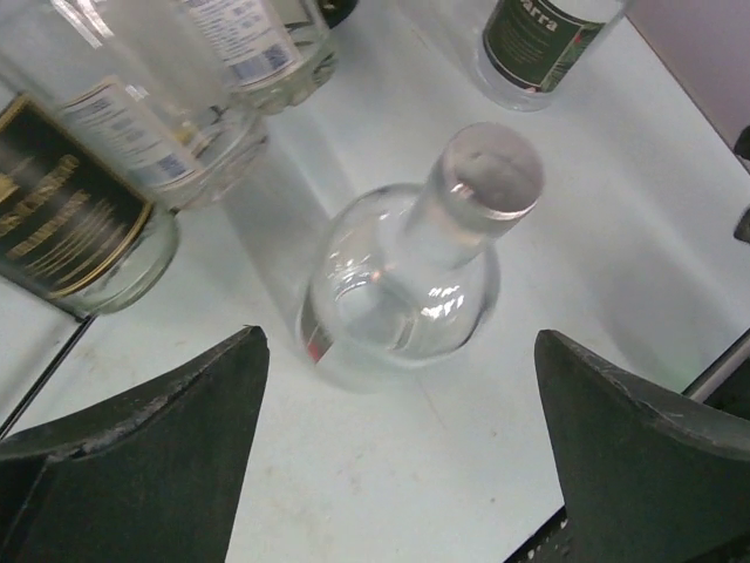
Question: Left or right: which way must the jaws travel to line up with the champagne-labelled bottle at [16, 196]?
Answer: Left

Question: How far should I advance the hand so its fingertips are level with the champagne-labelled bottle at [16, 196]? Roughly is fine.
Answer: 96 mm

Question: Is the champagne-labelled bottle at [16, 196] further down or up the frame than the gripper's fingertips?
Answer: Up

